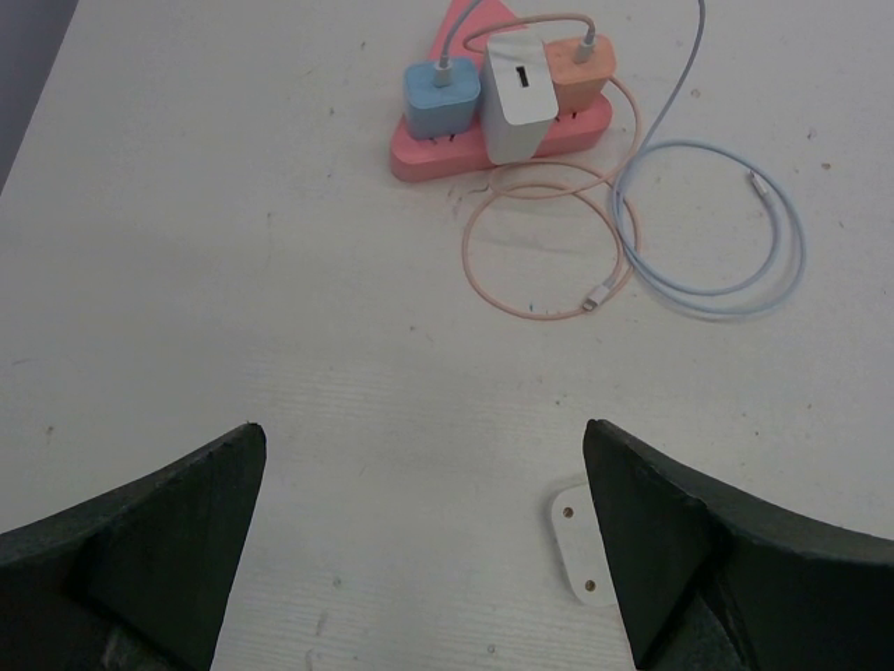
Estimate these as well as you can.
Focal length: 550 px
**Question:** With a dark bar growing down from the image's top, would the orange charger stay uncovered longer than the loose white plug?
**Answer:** no

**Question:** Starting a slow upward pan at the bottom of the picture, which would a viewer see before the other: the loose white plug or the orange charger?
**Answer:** the loose white plug

